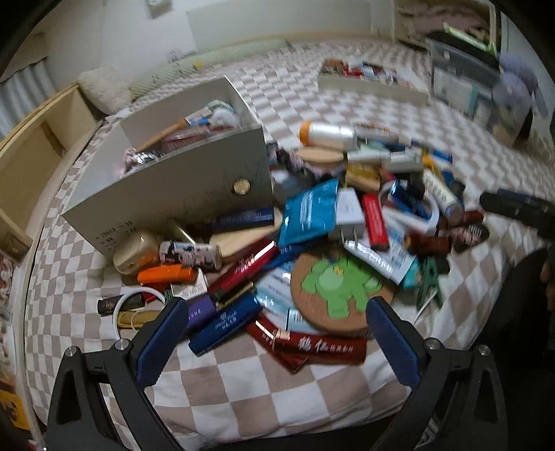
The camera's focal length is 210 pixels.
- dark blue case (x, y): [225, 321]
